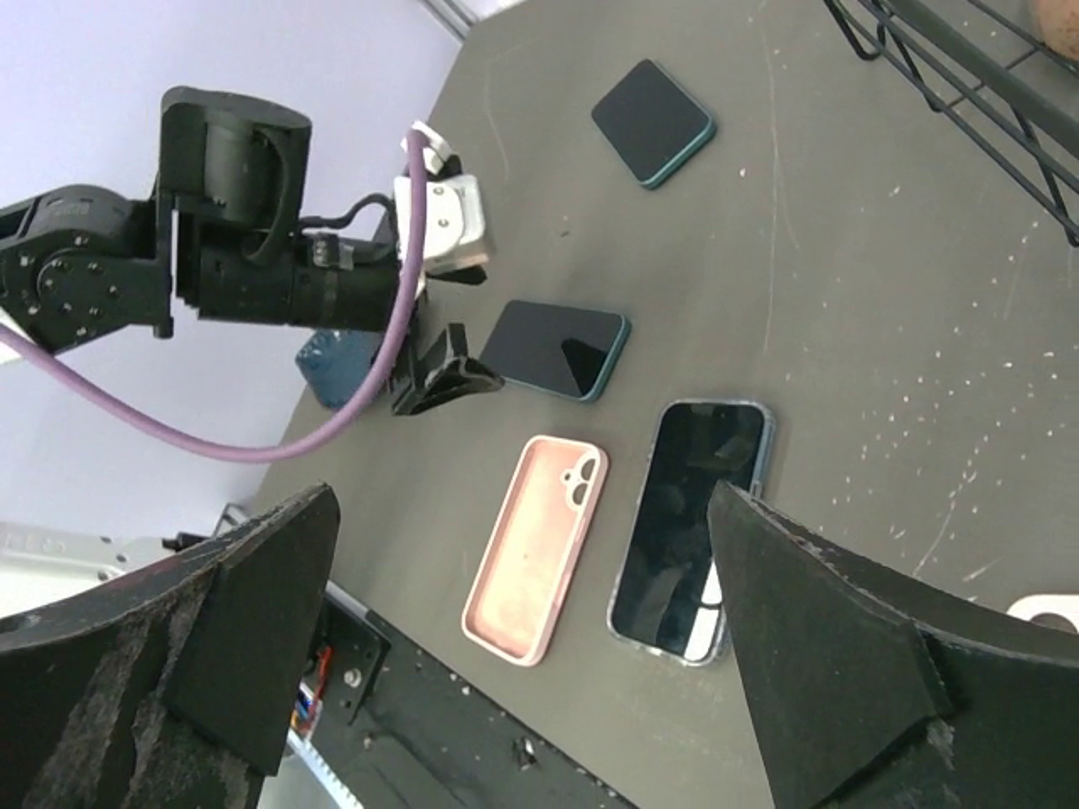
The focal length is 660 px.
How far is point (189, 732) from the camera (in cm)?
8.4
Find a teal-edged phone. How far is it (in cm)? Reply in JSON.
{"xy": [557, 349], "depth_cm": 51.4}
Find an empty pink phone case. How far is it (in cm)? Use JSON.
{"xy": [535, 548], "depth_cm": 46.2}
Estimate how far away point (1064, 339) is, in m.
0.298
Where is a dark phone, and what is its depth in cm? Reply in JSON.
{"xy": [692, 528], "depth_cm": 37.7}
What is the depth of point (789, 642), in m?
0.103
